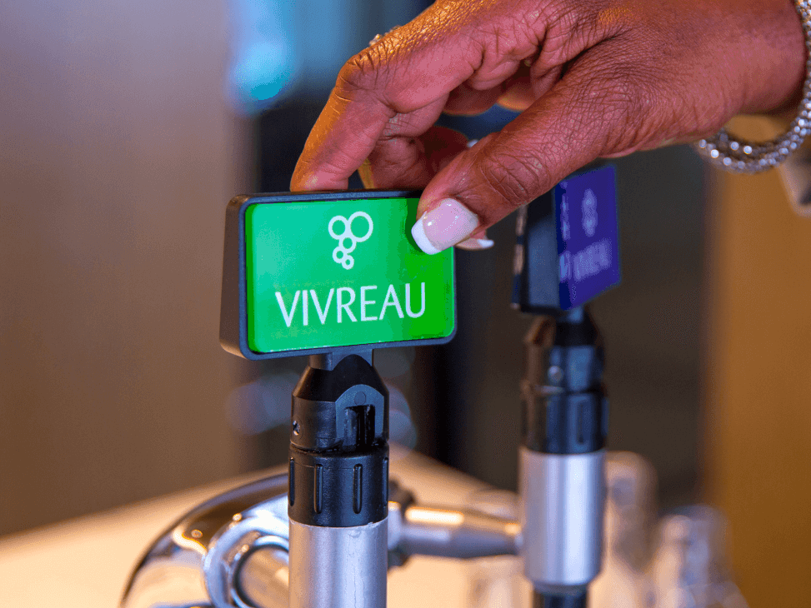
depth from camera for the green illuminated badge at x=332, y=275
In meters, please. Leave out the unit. 0.452
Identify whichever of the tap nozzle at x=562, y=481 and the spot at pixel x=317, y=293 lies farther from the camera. tap nozzle at x=562, y=481
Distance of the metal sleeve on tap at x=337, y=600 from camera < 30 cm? No.
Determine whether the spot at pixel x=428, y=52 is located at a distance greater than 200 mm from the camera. Yes.
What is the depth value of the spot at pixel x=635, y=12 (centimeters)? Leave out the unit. 54.6
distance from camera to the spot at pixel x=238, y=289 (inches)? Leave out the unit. 17.3
